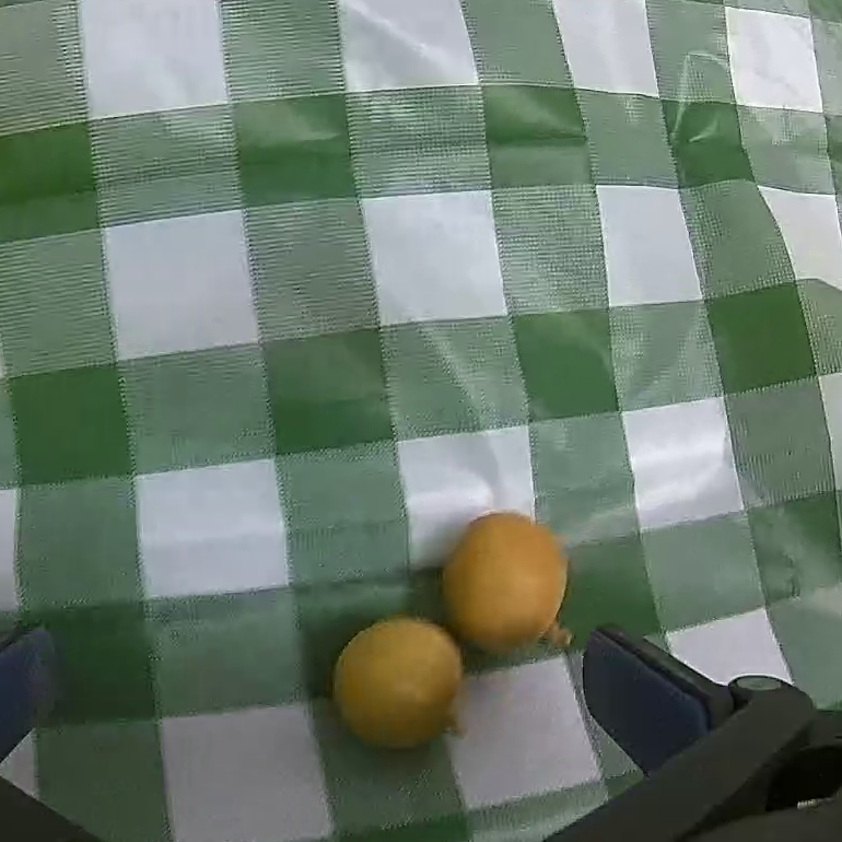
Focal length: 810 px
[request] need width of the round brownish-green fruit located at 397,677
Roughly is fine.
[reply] 3 centimeters
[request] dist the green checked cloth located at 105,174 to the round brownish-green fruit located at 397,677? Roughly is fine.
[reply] 13 centimeters
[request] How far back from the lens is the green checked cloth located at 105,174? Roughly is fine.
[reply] 18 centimeters
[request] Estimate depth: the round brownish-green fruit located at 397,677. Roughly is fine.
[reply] 16 centimeters
